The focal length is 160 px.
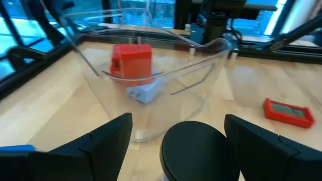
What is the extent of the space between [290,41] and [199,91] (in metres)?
0.28

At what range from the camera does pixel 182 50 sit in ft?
1.45

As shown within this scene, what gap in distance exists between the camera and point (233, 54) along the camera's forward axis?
0.41m

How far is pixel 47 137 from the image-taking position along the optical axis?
21.2cm

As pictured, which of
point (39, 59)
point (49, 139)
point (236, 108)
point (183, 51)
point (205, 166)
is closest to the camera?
point (205, 166)

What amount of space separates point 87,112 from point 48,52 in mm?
204

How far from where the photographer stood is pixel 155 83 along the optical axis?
0.886ft

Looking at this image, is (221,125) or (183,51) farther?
(183,51)

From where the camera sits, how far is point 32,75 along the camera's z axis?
1.027 feet

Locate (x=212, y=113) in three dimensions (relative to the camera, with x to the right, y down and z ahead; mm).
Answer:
(80, 34, 259)

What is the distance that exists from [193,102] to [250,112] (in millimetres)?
94

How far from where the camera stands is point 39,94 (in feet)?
0.91

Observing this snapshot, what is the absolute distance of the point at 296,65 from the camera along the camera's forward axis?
0.41 meters

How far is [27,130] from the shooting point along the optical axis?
219 mm

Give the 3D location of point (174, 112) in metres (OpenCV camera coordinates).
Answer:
(0.020, 0.031, 0.260)

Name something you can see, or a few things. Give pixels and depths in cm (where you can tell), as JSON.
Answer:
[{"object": "light-blue block", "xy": [143, 91], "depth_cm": 25.9}, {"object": "red cube", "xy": [132, 61], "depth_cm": 23.2}, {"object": "clear tub", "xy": [150, 75]}, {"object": "black round spool", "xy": [193, 148], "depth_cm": 9.5}]

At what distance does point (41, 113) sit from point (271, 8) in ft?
2.79

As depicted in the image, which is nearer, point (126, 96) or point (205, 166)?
point (205, 166)
